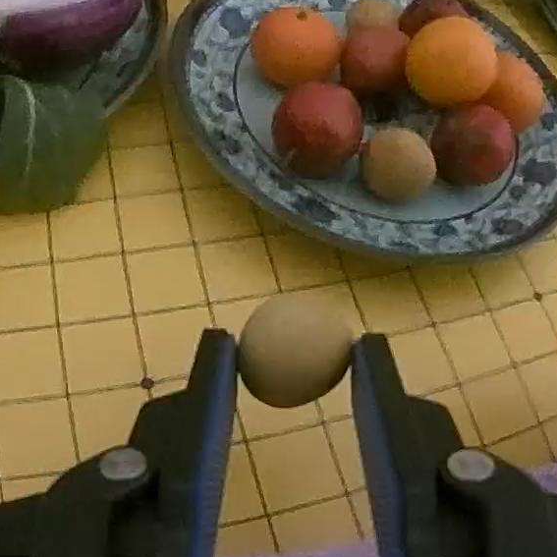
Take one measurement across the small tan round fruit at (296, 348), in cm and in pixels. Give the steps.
True span: about 2.3 cm
Endpoints: (296, 295), (296, 407)
Span in pixels = 407 - 295 = 112 px
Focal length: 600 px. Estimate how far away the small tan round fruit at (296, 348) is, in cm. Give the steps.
Depth = focal length * true span / span in pixels = 600 * 2.3 / 112 = 12.3 cm
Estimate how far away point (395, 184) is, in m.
0.205
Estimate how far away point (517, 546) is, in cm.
6.0
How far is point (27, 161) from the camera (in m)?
0.176
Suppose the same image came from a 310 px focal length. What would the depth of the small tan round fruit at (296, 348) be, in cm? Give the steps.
Depth = focal length * true span / span in pixels = 310 * 2.3 / 112 = 6.4 cm
